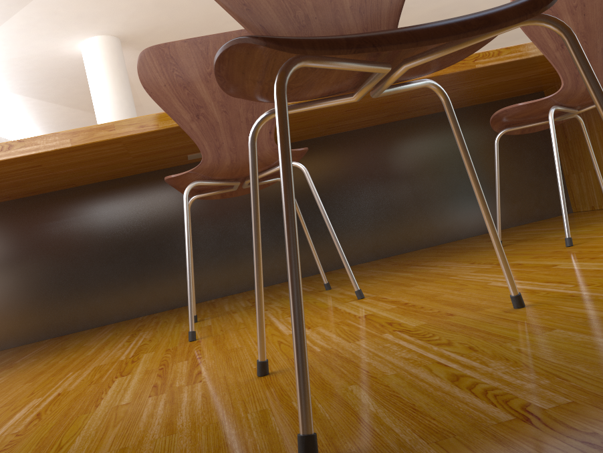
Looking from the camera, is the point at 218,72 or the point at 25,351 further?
the point at 25,351

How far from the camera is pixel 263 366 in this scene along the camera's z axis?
0.85 m

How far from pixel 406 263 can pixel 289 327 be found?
3.00 ft

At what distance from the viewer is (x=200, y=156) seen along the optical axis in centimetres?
225

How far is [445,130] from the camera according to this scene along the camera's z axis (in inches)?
102

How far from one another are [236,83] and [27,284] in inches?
74.2

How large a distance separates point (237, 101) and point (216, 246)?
3.50ft

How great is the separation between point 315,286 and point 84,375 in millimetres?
925

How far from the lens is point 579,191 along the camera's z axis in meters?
2.59

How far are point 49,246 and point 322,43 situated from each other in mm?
2024

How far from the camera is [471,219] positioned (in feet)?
8.47

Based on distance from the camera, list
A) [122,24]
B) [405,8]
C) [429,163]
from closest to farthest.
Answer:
[429,163] < [122,24] < [405,8]

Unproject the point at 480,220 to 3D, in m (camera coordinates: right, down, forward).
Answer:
(0.78, -0.03, 2.59)

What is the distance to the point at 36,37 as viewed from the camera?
5.91 metres

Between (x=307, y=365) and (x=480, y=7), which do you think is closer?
(x=307, y=365)

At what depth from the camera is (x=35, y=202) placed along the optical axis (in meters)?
2.28

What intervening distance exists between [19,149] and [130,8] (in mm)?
4746

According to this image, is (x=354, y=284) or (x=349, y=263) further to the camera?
(x=349, y=263)

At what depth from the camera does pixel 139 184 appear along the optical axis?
7.71 ft

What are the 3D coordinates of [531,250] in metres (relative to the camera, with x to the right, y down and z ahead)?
(0.62, 0.06, 1.62)

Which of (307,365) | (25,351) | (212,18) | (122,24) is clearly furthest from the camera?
(212,18)

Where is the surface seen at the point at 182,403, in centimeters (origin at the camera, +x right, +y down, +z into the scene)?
(-16, 24, 80)

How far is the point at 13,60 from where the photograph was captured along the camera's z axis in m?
6.27
